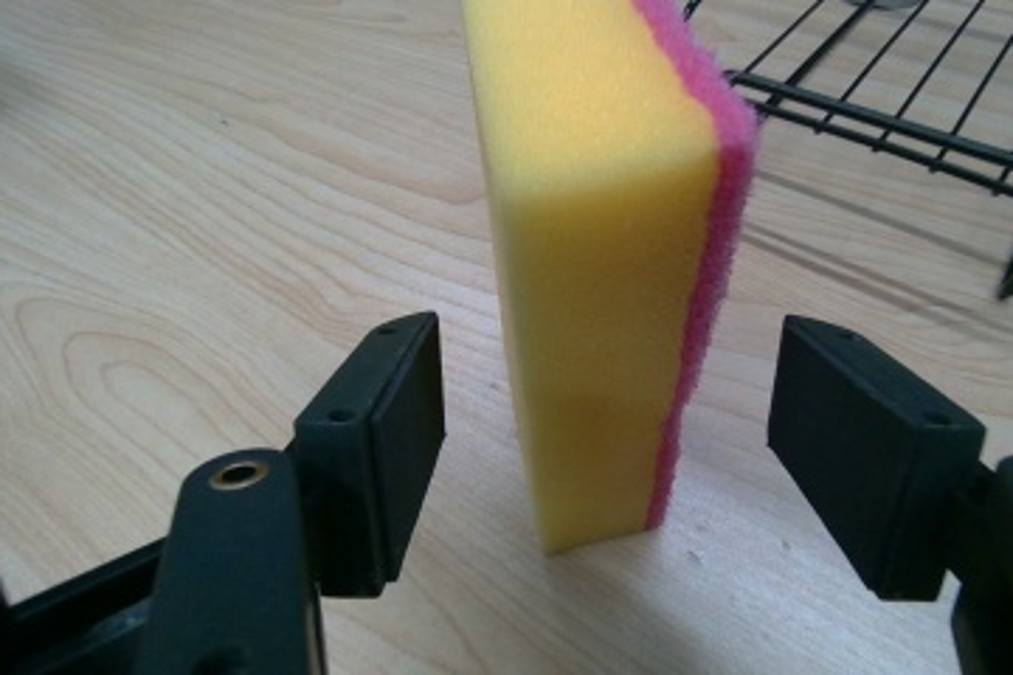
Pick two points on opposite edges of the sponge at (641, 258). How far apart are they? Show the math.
Real size ≈ 2.9 cm
Opposite edges: (499, 277), (734, 247)
Size in pixels = √((734 − 499)² + (277 − 247)²) = 237 px
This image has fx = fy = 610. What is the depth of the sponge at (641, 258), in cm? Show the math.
Depth = focal length × real size / size in pixels = 610 × 2.9 / 237 = 7.5 cm
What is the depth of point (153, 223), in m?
0.23
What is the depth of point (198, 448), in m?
0.17
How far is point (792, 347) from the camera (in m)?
0.10
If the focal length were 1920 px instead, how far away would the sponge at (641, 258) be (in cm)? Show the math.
Depth = focal length × real size / size in pixels = 1920 × 2.9 / 237 = 23.5 cm
